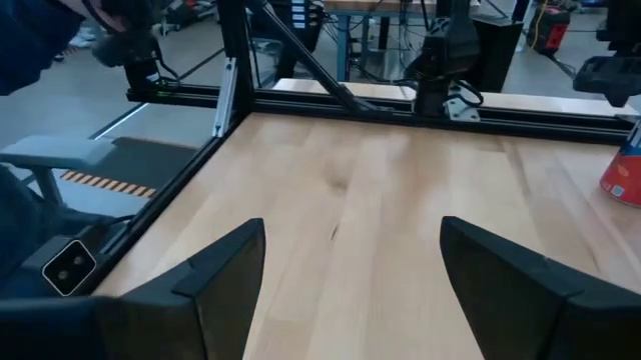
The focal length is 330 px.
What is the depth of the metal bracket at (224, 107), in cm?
62.3
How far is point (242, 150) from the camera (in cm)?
55.1
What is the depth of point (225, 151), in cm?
55.0
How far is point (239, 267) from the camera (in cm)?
8.0
